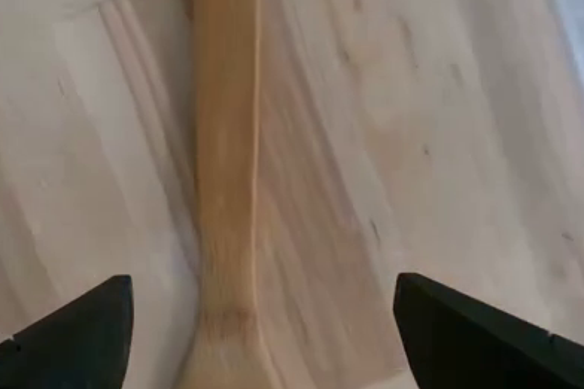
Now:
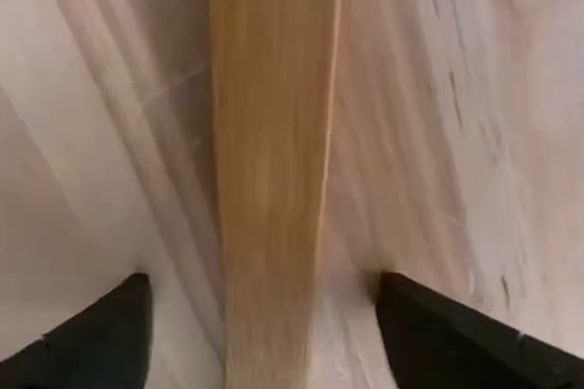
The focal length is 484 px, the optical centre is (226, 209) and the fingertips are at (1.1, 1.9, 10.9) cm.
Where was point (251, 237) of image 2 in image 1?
[215, 182]
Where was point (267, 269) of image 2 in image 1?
[225, 198]
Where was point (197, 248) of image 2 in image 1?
[180, 181]
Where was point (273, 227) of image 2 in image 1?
[228, 178]
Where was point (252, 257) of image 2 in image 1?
[216, 197]
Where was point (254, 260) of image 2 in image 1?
[217, 199]
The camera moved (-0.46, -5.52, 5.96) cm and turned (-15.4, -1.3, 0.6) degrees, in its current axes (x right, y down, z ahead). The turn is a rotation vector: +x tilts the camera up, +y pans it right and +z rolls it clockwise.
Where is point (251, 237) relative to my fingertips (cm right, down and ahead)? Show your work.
Match in image 1: (215, 182)
Lens distortion: small
Corrected for the turn = (215, 182) rotated by (15.4, 1.3, -0.6) degrees = (225, 46)
Disparity in y = 46 - 237 = -191 px
Pixels from centre = 46 - 209 = -163 px
Depth = (focal length × move down - pixels from centre × move ahead) / disparity = (484 × (-5.52) - (-163) × 5.96) / (-191) = (-2671.68 - (-971.48)) / (-191) = -1700.2 / (-191) = 8.9 cm
Right of the camera = (x - centre x) × depth / focal length = (251 - 226) × 8.9 / 484 = 0.5 cm
Down from the camera = (y - centre y) × depth / focal length = (237 - 209) × 8.9 / 484 = 0.5 cm
From the fingertips = (right, down, depth) - fingertips = (0.5, 0.5, 8.9) - (1.1, 1.9, 10.9) = (-0.6, -1.4, -2.0) cm
Between the fingers? no
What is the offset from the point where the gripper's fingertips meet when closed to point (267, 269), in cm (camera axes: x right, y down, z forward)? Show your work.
Match in image 1: (225, 198)
Lens distortion: small
Corrected for the turn = (225, 198) rotated by (15.4, 1.3, -0.6) degrees = (235, 64)
Disparity in y = 64 - 269 = -205 px
Pixels from centre = 64 - 209 = -145 px
Depth = (focal length × move down - pixels from centre × move ahead) / disparity = (484 × (-5.52) - (-145) × 5.96) / (-205) = (-2671.68 - (-864.2)) / (-205) = -1807.48 / (-205) = 8.8 cm
Right of the camera = (x - centre x) × depth / focal length = (267 - 226) × 8.8 / 484 = 0.7 cm
Down from the camera = (y - centre y) × depth / focal length = (269 - 209) × 8.8 / 484 = 1.1 cm
From the fingertips = (right, down, depth) - fingertips = (0.7, 1.1, 8.8) - (1.1, 1.9, 10.9) = (-0.4, -0.8, -2.1) cm
Between the fingers? maybe
